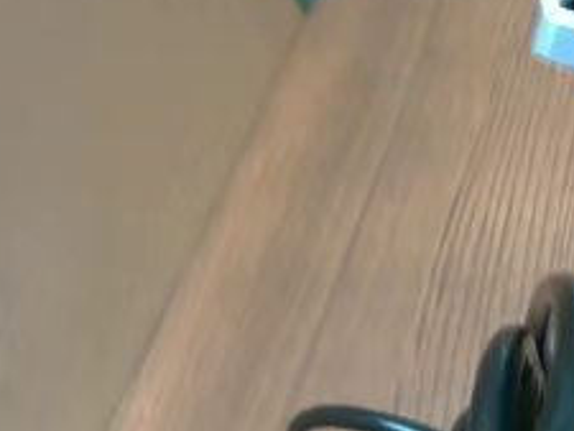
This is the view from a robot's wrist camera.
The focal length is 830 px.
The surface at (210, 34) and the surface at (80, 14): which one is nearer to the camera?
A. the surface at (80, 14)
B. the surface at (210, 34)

A

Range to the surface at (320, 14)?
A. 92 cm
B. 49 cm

A

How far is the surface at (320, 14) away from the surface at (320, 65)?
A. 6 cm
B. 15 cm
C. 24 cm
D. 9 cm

D

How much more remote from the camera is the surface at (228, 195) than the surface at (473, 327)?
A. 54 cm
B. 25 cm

B

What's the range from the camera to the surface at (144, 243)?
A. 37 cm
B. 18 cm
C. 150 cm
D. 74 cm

D

